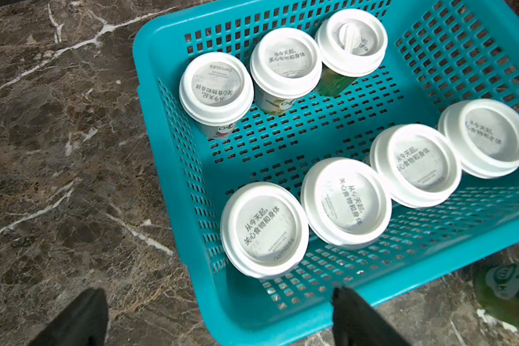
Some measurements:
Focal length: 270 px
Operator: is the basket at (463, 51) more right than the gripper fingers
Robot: Yes.
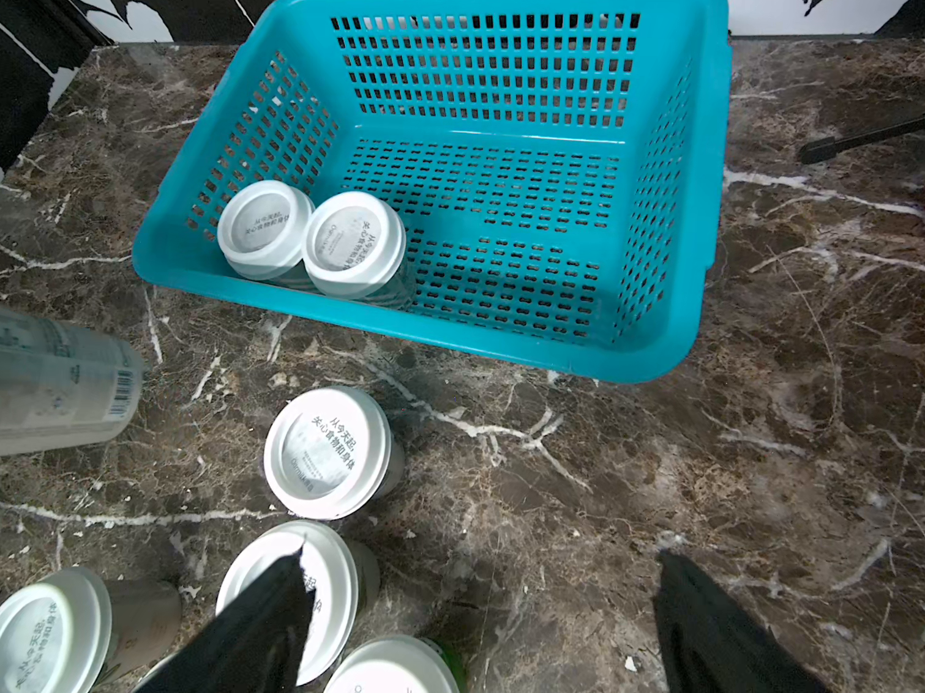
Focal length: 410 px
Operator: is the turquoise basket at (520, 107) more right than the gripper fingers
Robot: Yes.
